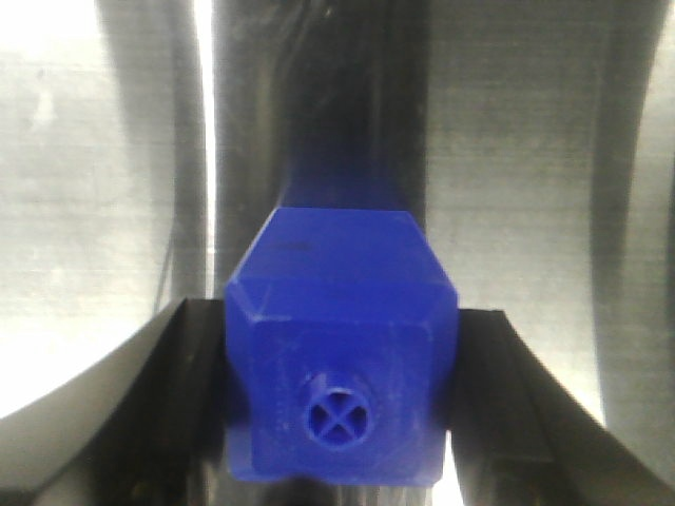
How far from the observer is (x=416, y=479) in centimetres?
9.9

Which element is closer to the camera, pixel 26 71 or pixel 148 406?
pixel 148 406

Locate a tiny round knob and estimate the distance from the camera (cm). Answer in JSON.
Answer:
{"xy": [338, 413], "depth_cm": 9.1}

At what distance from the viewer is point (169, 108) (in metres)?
0.15

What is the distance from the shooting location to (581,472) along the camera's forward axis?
0.214ft

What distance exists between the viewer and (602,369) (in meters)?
0.17

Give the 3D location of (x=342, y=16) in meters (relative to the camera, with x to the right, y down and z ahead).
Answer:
(0.005, -0.060, 0.148)

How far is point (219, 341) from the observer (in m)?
0.10

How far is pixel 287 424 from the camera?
9.6 centimetres

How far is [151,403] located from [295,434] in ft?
0.09

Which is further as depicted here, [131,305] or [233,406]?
[131,305]

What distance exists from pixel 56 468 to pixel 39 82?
5.07 inches

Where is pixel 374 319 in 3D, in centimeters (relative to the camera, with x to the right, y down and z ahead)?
(0.9, 1.6, 9.0)

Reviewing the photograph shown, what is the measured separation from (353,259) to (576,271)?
0.09 meters

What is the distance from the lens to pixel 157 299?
167mm

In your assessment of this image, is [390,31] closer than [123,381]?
No

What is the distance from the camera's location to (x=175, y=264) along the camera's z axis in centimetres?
16.3

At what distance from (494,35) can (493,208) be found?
50 mm
